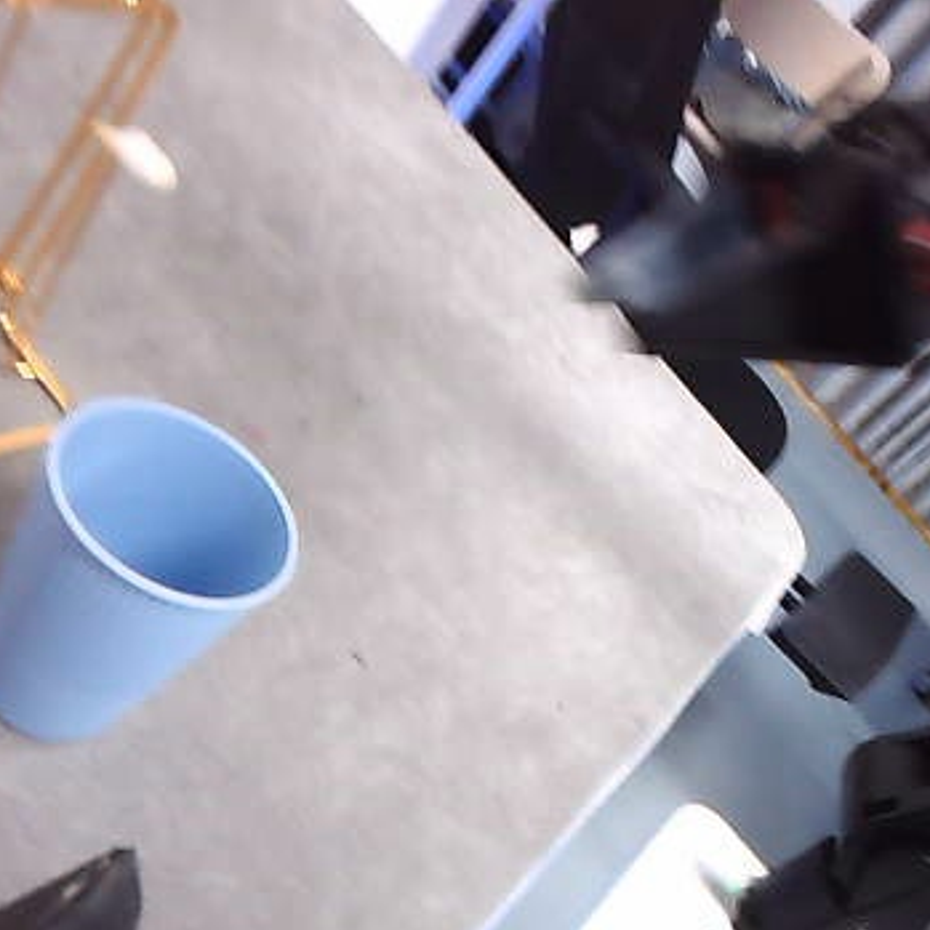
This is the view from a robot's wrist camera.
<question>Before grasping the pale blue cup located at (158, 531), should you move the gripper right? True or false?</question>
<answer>false</answer>
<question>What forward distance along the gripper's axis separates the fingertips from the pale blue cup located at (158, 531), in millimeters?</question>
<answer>289 mm</answer>
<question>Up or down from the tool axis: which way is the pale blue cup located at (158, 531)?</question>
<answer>down</answer>
